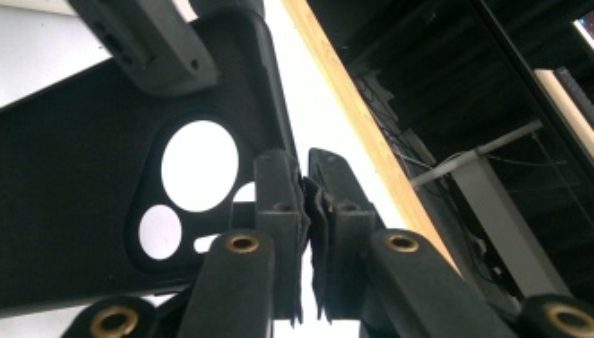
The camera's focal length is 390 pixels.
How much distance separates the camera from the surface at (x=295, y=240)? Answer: 0.07 meters
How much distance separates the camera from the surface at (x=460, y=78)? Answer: 1.95 meters
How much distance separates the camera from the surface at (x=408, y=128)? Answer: 2.15 meters
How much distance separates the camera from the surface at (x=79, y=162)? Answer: 0.12 meters
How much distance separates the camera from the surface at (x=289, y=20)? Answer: 0.47 meters
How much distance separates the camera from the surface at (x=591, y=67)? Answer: 1.66 meters
